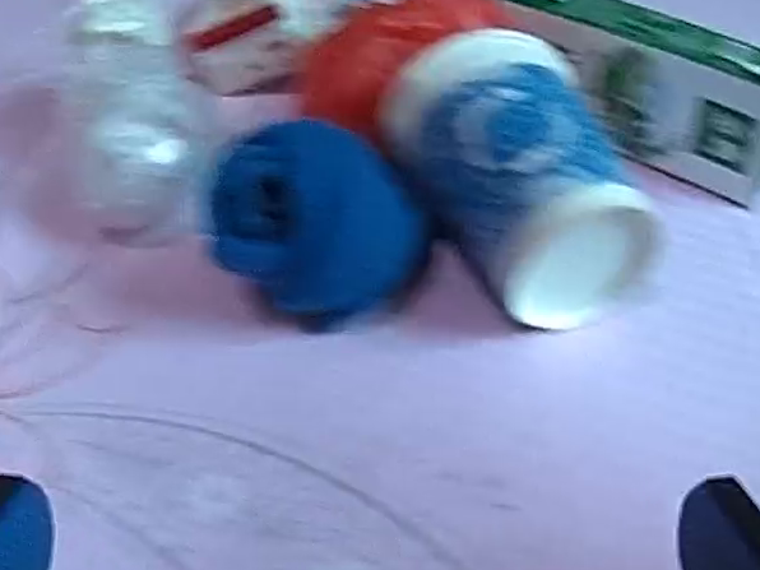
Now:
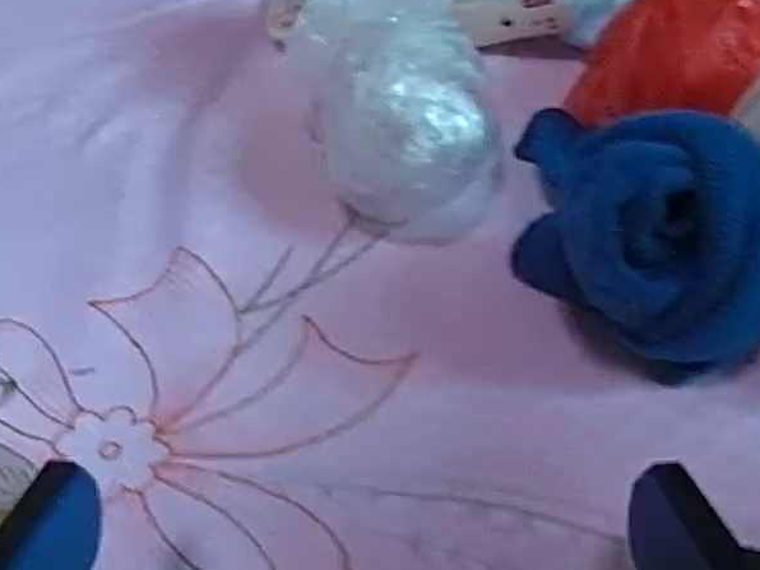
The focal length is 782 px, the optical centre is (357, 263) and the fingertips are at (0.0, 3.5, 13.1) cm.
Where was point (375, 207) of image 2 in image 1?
[108, 220]
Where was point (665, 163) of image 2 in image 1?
[249, 159]
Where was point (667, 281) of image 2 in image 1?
[271, 248]
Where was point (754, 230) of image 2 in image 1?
[337, 201]
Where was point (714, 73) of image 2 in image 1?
[363, 83]
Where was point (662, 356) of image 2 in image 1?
[295, 308]
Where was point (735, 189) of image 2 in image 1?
[312, 171]
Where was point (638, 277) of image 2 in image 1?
[247, 248]
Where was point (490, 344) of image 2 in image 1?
[185, 312]
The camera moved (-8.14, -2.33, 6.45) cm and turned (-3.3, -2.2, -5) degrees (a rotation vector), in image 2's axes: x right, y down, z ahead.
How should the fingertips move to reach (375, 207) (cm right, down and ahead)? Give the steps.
Same point in image 1: (108, 220)
Lens distortion: small
Without the rotation = (108, 220) rotated by (3.3, 2.2, 5) degrees = (146, 155)
Shift in x = 146 − 375 = -229 px
Pixels from centre = 146 − 357 = -211 px
Depth = (focal length × move right − pixels from centre × move ahead) / shift = (782 × (-8.14) − (-211) × 6.45) / (-229) = (-6365.48 − (-1360.95)) / (-229) = -5004.53 / (-229) = 21.9 cm
Right of the camera = (x − centre x) × depth / focal length = (375 − 357) × 21.9 / 782 = 0.5 cm
Down from the camera = (y − centre y) × depth / focal length = (207 − 263) × 21.9 / 782 = -1.6 cm
Offset = (right, down, depth) − fingertips = (0.5, -1.6, 21.9) − (0.0, 3.5, 13.1) = (0.5, -5.1, 8.8) cm
Between the fingers? no
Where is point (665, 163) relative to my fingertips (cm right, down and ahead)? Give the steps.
Same point in image 1: (249, 159)
Lens distortion: large, but it has little effect on this depth
Without the rotation = (249, 159) rotated by (3.3, 2.2, 5) degrees = (290, 106)
Shift in x = 290 − 665 = -375 px
Pixels from centre = 290 − 357 = -67 px
Depth = (focal length × move right − pixels from centre × move ahead) / shift = (782 × (-8.14) − (-67) × 6.45) / (-375) = (-6365.48 − (-432.15)) / (-375) = -5933.33 / (-375) = 15.8 cm
Right of the camera ≈ 6.6 cm
Down from the camera ≈ -2.1 cm
Offset = (right, down, depth) − fingertips = (6.6, -2.1, 15.8) − (0.0, 3.5, 13.1) = (6.6, -5.6, 2.7) cm
Between the fingers? no
